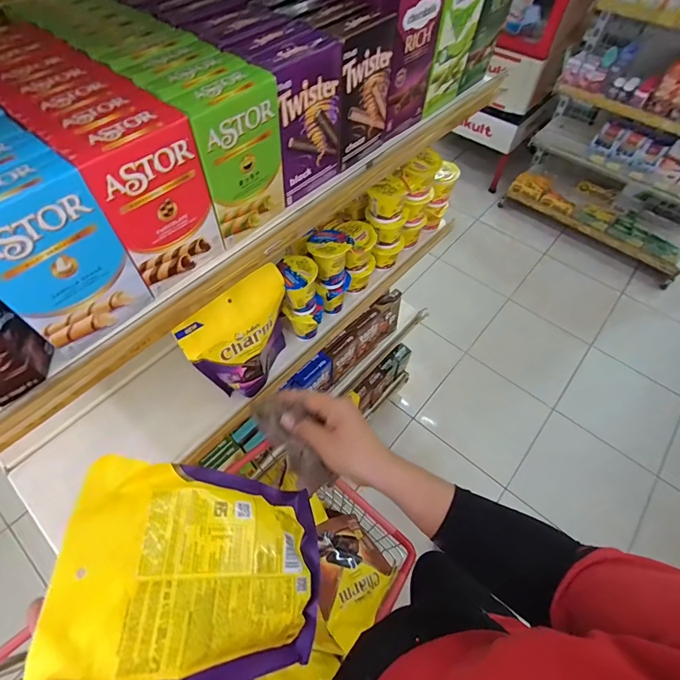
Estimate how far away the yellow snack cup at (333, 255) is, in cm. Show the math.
Edge pixels: (331, 228), (331, 288)
Actual span ~ 9.7 cm
Span in pixels = 288 - 228 = 60 px
Focal length ~ 390 px
Distance from the camera = focal length * actual span / span in pixels = 390 * 9.7 / 60 = 63.0 cm
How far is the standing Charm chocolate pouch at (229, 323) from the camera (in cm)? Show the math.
Edge pixels: (182, 352), (283, 279)
Actual span ~ 18.0 cm
Span in pixels = sqrt((283 - 182)**2 + (352 - 279)**2) = 125 px
Distance from the camera = focal length * actual span / span in pixels = 390 * 18.0 / 125 = 56.2 cm
